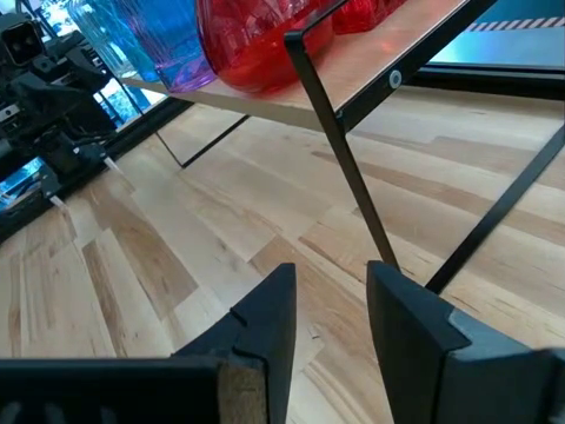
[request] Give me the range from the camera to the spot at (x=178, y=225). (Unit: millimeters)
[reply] The spot at (x=178, y=225) sits about 438mm away.
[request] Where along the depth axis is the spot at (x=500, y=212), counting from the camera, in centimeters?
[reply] Around 25.9cm.
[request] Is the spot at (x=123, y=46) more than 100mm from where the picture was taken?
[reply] yes
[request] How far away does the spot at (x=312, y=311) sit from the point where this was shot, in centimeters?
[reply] Roughly 27.0cm from the viewpoint.
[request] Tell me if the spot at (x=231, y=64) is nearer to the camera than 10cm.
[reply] no
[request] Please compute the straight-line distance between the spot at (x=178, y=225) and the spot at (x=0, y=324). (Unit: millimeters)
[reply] Close to 240mm.
